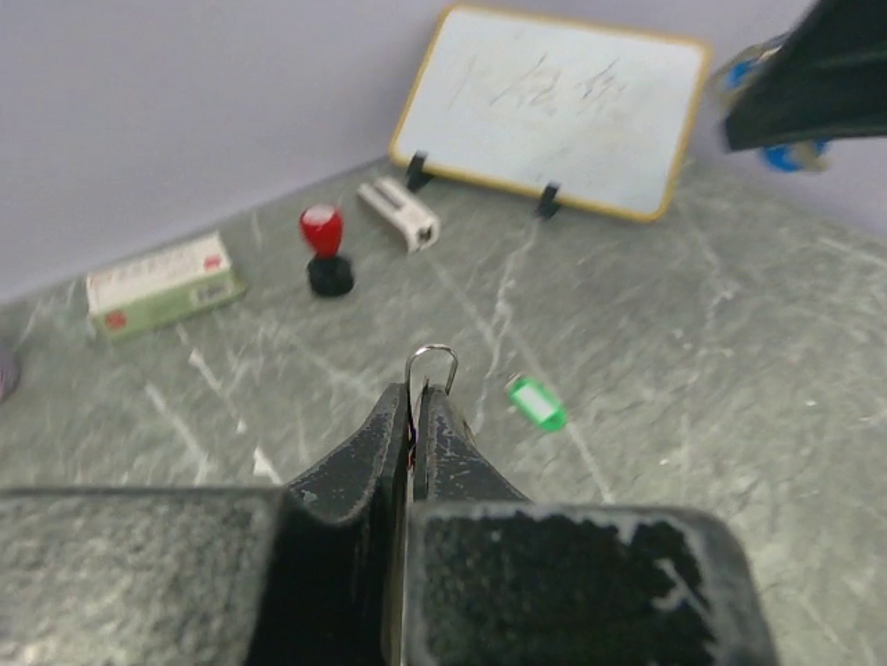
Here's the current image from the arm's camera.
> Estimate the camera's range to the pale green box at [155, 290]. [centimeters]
43.1 centimeters.
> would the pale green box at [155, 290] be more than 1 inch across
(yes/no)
Yes.
